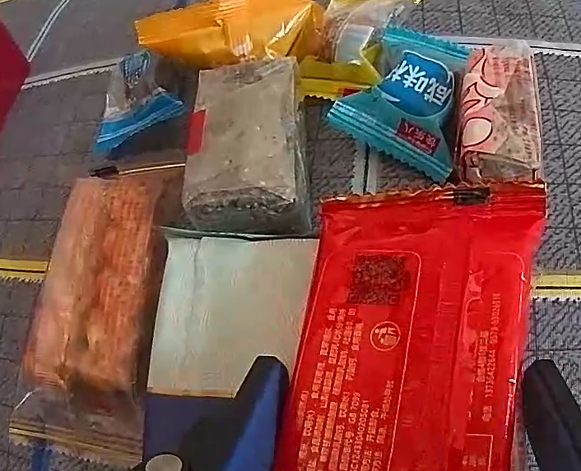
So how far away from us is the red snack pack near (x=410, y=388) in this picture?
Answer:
4.0 inches
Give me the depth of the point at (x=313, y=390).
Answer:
4.4 inches
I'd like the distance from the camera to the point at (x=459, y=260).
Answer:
4.4 inches
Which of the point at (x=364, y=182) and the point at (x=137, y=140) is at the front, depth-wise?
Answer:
The point at (x=364, y=182)
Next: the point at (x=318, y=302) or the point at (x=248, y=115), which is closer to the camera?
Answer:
The point at (x=318, y=302)
